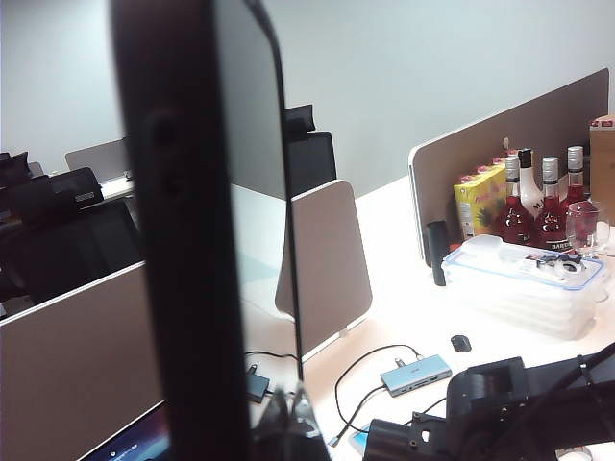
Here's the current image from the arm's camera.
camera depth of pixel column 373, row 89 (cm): 293
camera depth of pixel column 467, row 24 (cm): 229
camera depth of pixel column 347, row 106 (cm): 315
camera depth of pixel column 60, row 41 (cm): 326
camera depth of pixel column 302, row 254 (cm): 87
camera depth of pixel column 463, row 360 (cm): 81
